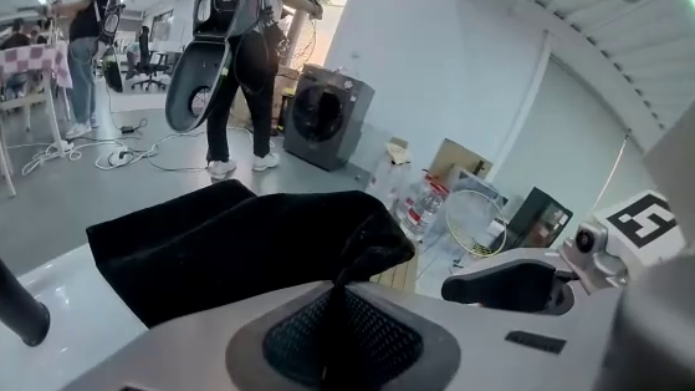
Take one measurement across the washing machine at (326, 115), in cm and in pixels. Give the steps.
True size ≈ 83.5 cm
Opposite edges: (311, 162), (340, 73)
Apparent size = √((340 - 311)² + (162 - 73)²) = 94 px
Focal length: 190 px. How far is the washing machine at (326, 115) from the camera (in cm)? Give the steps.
Distance from the camera = focal length · true size / apparent size = 190 · 83.5 / 94 = 168.8 cm
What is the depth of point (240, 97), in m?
2.189
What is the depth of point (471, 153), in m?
1.796
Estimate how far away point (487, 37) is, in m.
1.380
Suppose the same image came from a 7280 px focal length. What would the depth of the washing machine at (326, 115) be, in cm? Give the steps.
Distance from the camera = focal length · true size / apparent size = 7280 · 83.5 / 94 = 6466.8 cm
